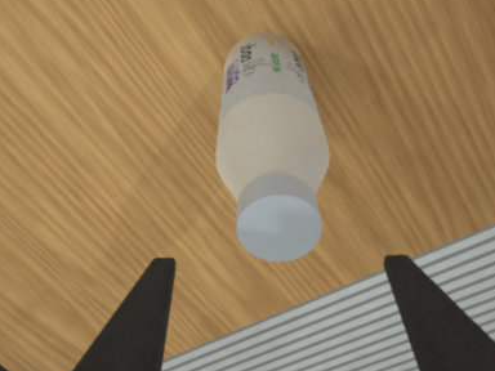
**how far left right up down to get on the spot at pixel (151, 22)
I need it in centimetres. A rough figure will do.**
Shift it 7 centimeters left and 3 centimeters up.

**If we only count the gripper's forward direction, how far is the bottle from the fingertips? I need it in centimetres. A rough figure will do.**
Estimated 5 centimeters.

**Does the TCP fall short of the spot at pixel (151, 22) after 20 centimeters along its heading?**
no

**Work out whether, in its camera frame, the gripper shifts up or down to point straight at the bottle.**
Go up.

